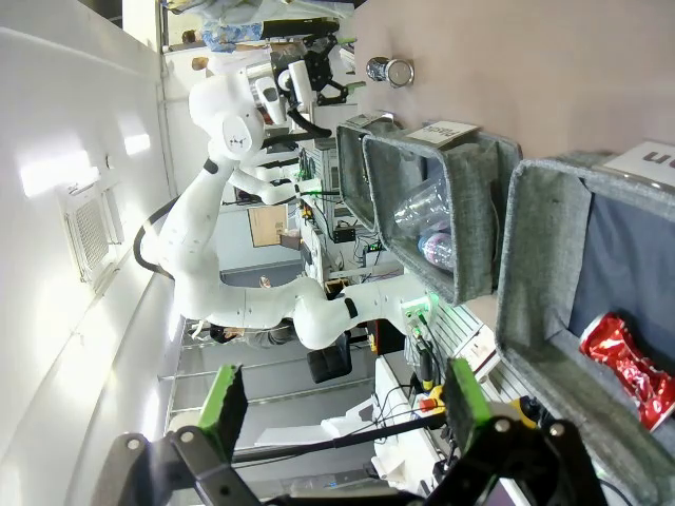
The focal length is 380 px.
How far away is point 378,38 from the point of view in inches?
30.89

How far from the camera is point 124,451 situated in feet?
0.269

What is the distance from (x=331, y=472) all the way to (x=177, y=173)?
430.9cm

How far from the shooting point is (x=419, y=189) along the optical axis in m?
0.681

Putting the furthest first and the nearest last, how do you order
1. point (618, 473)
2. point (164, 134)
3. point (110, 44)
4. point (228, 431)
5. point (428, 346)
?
point (164, 134) → point (110, 44) → point (428, 346) → point (618, 473) → point (228, 431)

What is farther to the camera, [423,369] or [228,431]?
[423,369]

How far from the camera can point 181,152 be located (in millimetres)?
4873

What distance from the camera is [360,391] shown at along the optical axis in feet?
10.631

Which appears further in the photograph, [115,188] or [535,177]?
[115,188]

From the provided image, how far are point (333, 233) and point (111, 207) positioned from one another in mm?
2020

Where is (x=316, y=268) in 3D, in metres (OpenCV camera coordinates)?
(-0.146, 0.053, 2.642)

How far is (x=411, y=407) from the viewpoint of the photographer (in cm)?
105.6

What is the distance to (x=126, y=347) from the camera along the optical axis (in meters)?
2.984

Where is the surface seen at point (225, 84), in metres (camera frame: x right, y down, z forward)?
(-0.212, -0.331, 0.645)

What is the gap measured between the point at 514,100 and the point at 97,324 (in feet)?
9.953

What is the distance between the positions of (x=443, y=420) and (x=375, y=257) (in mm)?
1818

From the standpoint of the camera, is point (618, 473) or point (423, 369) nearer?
point (618, 473)

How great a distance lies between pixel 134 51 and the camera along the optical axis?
356.6cm

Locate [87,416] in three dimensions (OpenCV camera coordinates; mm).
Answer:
(-1734, 1080, 2076)

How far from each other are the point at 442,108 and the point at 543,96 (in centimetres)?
25.0

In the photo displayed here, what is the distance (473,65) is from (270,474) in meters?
2.969

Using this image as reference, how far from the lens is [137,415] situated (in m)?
2.883

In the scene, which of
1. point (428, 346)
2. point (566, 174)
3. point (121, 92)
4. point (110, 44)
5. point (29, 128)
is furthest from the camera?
point (121, 92)
